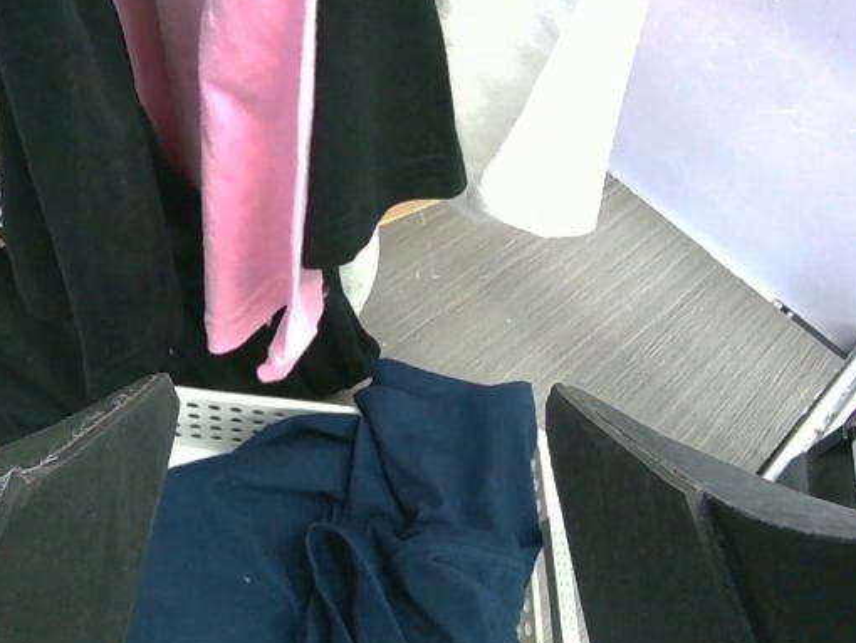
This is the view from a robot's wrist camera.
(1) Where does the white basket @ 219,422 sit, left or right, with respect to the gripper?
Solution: In the photo, the white basket @ 219,422 is found to the left of the gripper.
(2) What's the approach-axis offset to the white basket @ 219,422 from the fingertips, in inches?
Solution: Along where the gripper points, the separation between its tips and the white basket @ 219,422 is 6.2 in.
